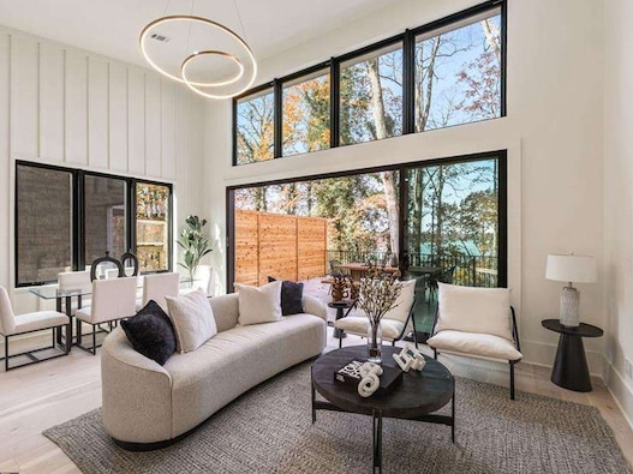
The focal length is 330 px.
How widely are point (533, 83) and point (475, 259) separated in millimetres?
1918

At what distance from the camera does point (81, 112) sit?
4.99 m

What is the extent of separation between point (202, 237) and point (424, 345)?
4.49 metres

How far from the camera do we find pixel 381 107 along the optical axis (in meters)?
4.43

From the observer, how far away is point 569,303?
2.81m

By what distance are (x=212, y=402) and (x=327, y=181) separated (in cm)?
589

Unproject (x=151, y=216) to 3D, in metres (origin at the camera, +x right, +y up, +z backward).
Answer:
(-2.92, 0.36, -5.92)

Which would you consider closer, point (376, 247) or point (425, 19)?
point (425, 19)

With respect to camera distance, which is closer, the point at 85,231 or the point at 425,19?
the point at 425,19

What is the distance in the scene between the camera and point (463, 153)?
3651mm

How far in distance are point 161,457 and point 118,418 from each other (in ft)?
1.25

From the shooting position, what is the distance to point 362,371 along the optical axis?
203 cm

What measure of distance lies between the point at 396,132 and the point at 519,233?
1.91 meters

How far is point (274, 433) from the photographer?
220cm

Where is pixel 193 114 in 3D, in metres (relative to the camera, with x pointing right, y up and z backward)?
(-2.36, 2.38, -6.46)

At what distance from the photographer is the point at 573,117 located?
10.2 feet

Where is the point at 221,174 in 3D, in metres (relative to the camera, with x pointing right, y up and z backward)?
(-1.78, 1.17, -6.23)

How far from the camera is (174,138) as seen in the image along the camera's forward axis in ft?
20.1

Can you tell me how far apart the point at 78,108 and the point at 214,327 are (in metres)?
4.19

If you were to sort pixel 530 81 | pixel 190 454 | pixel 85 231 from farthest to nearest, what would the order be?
pixel 85 231, pixel 530 81, pixel 190 454

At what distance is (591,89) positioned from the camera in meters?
3.03

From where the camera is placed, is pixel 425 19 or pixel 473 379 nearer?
pixel 473 379

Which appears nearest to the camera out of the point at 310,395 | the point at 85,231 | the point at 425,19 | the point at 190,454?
the point at 190,454
